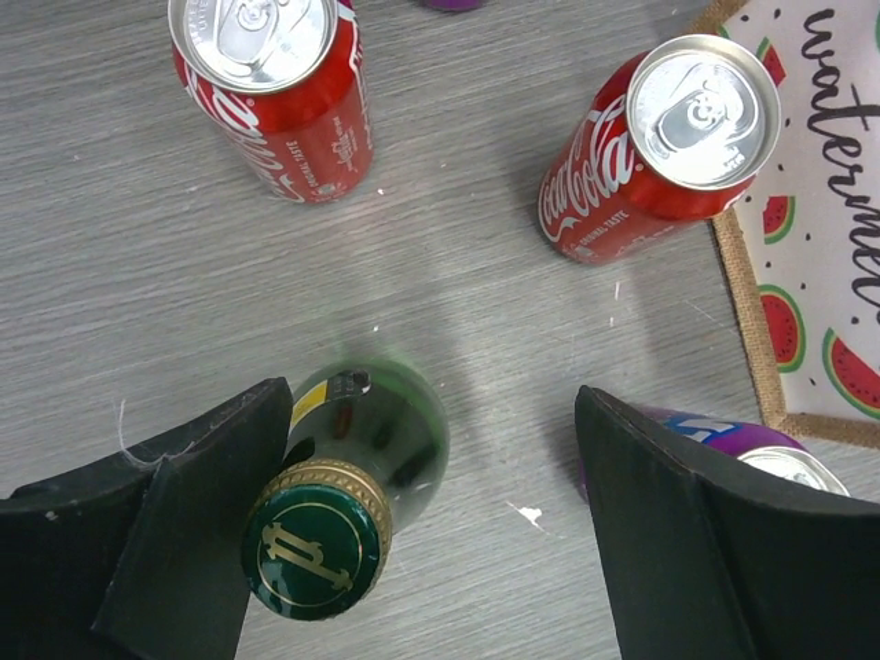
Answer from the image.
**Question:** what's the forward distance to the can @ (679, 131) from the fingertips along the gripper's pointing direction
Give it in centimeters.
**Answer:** The can @ (679, 131): 8.4 cm.

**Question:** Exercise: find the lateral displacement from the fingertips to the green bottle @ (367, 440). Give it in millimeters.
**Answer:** Should be 16 mm left.

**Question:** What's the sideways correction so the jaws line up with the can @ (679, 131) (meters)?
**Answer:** From here, 0.082 m right.

